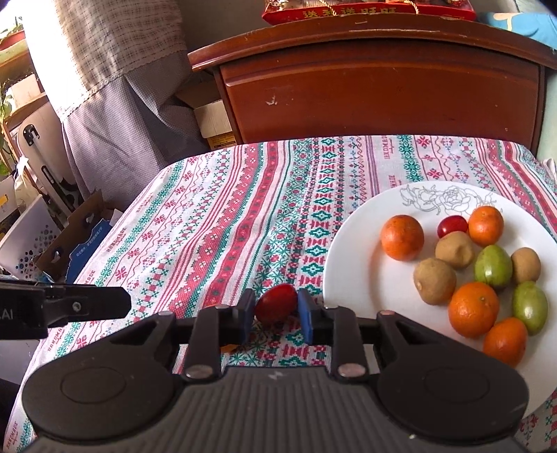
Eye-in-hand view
Q: Tracing a straight line with your finger from the small red tomato near (277, 302) toward the green fruit near (494, 265), do you move left or right?
A: Right
Q: Which side of centre would the green fruit near (494, 265) appear on in a copy of this photo wrongly mirrored left-to-right once, right or left?
A: Left
